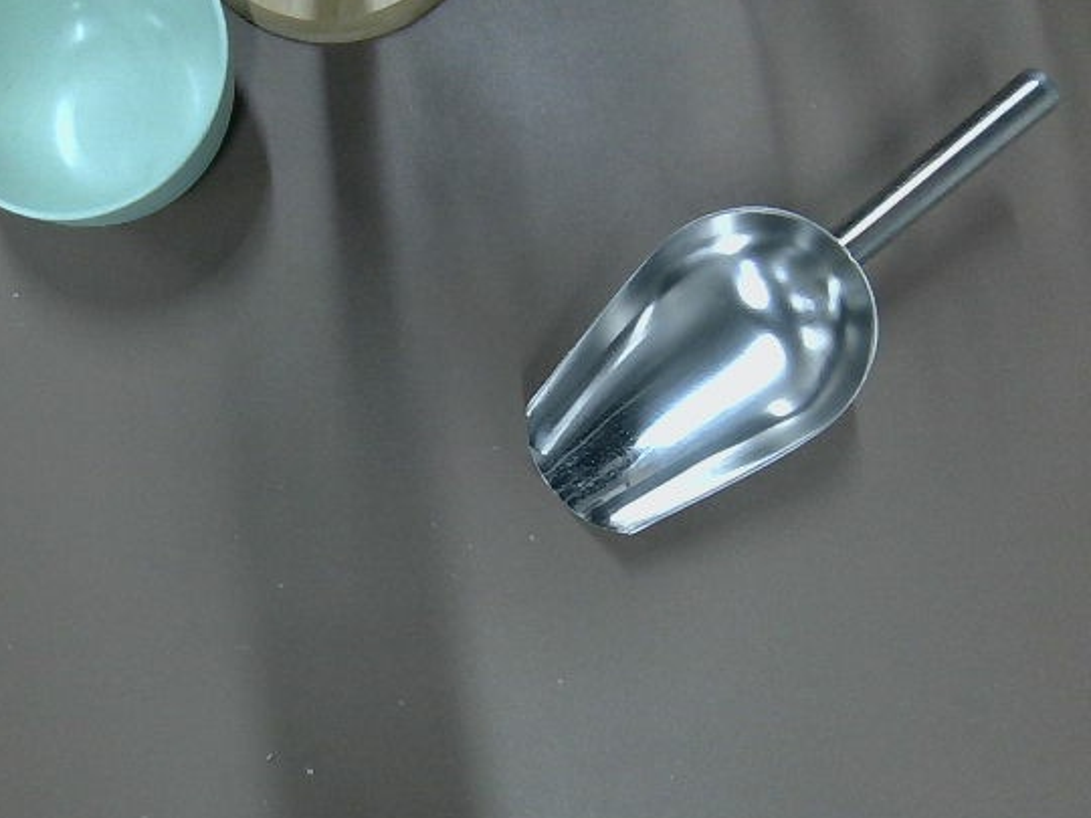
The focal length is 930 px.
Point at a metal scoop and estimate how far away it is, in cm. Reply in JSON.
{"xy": [734, 346], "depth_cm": 38.5}
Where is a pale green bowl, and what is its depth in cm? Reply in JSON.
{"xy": [77, 108], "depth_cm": 44.3}
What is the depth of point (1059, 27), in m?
0.406
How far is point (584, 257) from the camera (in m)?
0.422
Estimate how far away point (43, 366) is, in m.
0.445
